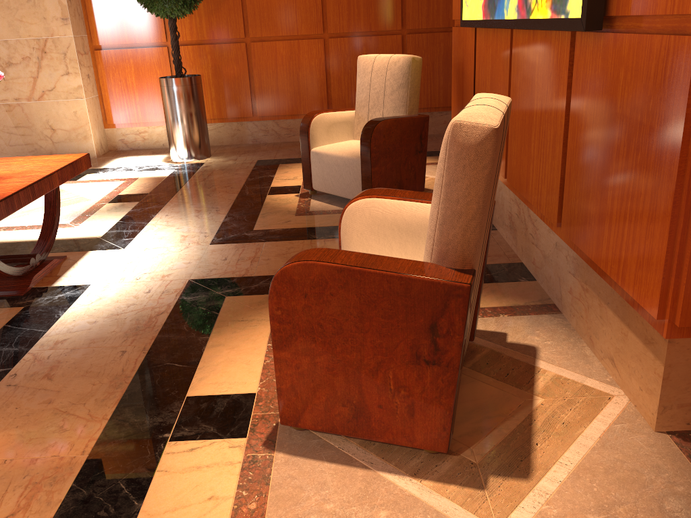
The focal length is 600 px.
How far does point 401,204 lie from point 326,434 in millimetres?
821

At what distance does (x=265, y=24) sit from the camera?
6.06 metres

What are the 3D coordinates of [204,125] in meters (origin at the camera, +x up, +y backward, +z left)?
(1.06, -5.77, 1.36)

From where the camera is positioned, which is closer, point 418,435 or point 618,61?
point 418,435

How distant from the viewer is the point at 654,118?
162 centimetres

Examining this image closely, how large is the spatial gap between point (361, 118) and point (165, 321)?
2322 mm

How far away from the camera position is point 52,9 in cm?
568

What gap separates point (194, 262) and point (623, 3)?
237 cm

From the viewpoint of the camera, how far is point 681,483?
1584 millimetres

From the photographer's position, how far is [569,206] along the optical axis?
2270 millimetres

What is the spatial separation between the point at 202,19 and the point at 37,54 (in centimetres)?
162

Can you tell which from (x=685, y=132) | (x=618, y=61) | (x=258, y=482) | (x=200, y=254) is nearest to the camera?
(x=685, y=132)

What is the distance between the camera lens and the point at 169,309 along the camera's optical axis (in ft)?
8.94

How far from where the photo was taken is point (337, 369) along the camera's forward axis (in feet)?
5.56

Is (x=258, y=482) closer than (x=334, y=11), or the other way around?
(x=258, y=482)

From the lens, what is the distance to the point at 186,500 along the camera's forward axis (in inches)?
63.4

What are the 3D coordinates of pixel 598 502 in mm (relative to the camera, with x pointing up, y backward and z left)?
(-687, -1537, -651)

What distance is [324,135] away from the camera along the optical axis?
4293 millimetres

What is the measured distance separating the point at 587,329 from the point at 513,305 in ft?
1.30

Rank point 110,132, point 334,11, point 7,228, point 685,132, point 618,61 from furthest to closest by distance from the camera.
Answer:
1. point 110,132
2. point 334,11
3. point 7,228
4. point 618,61
5. point 685,132

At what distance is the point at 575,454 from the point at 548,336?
2.23 ft

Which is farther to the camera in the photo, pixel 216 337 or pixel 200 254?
pixel 200 254

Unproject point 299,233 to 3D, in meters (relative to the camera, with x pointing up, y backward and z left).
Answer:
(0.01, -3.63, 0.28)
